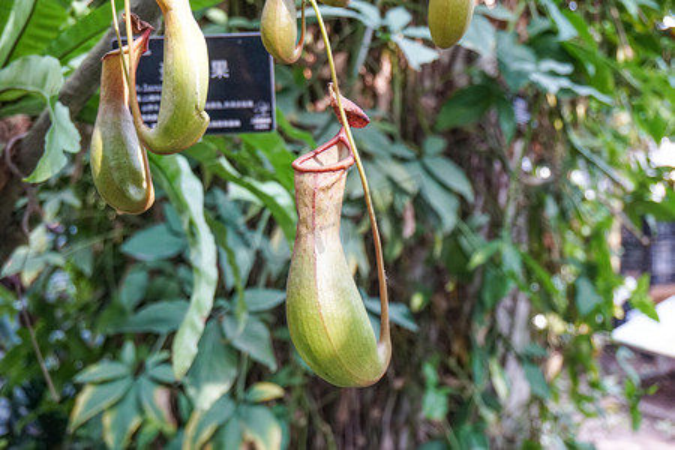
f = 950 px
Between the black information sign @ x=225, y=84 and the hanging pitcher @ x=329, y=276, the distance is 311mm.
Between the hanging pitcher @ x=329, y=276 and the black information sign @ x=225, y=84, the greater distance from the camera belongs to the black information sign.
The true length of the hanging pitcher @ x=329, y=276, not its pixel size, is 131mm.
